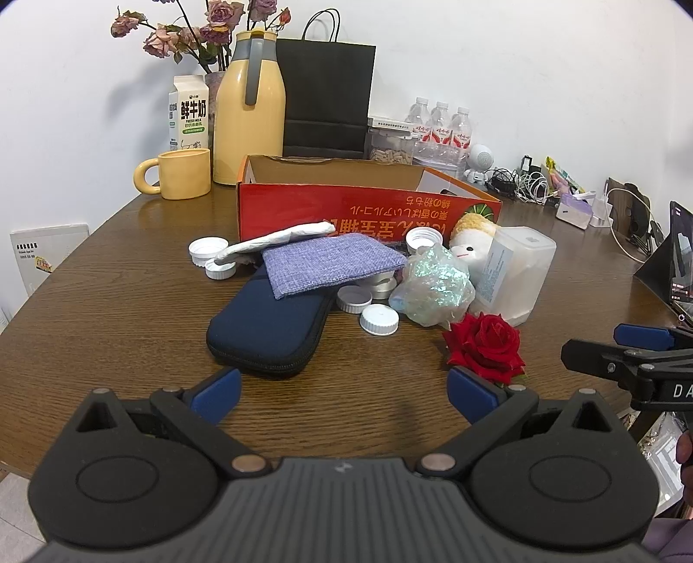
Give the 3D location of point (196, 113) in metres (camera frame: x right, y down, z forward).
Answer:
(-0.309, -0.367, 0.553)

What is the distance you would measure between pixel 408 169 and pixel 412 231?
255 mm

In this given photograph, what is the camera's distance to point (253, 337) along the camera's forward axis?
7.40 inches

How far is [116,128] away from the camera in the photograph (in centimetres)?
64.5

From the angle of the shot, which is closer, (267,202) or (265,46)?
(267,202)

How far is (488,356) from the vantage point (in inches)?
7.64

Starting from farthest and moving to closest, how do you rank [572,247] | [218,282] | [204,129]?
[204,129], [572,247], [218,282]

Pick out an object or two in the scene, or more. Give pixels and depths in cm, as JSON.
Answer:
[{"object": "white roll", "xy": [277, 241], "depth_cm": 27.1}, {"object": "yellow mug", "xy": [182, 173], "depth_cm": 46.4}, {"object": "dark blue case", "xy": [267, 327], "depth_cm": 19.5}, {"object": "red rose", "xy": [487, 347], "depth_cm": 20.0}, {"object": "plush toy", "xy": [470, 243], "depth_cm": 30.7}, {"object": "swab box", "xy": [516, 273], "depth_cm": 23.2}]

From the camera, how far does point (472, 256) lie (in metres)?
0.293

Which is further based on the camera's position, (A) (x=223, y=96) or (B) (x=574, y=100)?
(B) (x=574, y=100)

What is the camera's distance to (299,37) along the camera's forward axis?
626 mm

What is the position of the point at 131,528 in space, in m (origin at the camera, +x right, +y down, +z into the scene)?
(-0.036, 0.040, 0.034)

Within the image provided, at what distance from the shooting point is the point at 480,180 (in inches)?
33.72

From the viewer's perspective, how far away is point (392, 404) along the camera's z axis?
0.187 metres

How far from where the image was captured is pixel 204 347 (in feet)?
0.687

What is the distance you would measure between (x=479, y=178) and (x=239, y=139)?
2.228 feet

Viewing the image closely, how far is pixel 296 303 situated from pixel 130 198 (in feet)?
2.768

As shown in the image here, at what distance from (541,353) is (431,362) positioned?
0.358 feet
